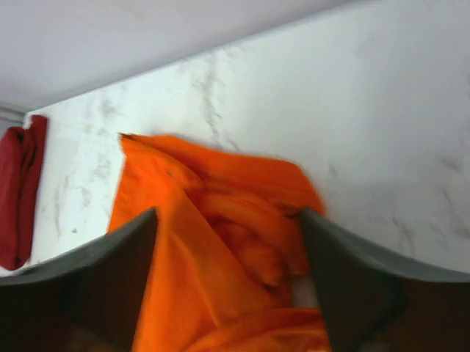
1. Distance of the orange cloth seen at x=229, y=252 from the lens?
It's roughly 0.153 metres from the lens.
